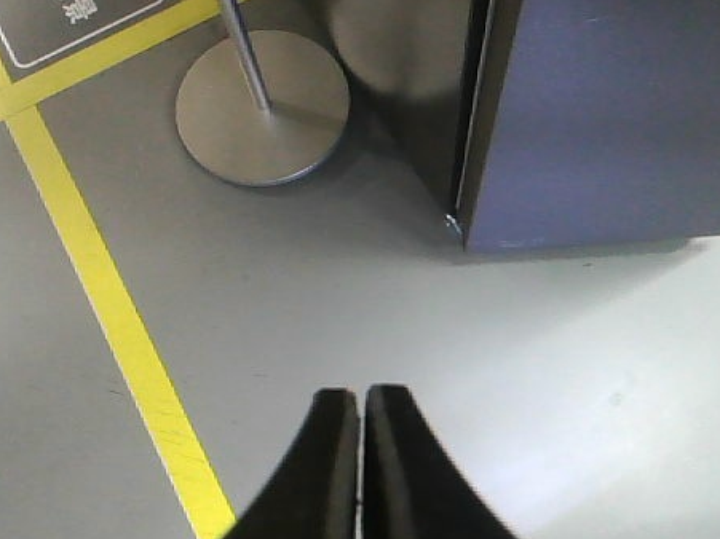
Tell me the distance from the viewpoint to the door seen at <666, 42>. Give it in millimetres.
670 millimetres

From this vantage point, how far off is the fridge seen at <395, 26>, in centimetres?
89.0 centimetres

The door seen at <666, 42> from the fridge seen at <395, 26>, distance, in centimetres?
32.4 centimetres

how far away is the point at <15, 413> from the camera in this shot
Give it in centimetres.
111.9 centimetres

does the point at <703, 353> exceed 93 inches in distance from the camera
Nope

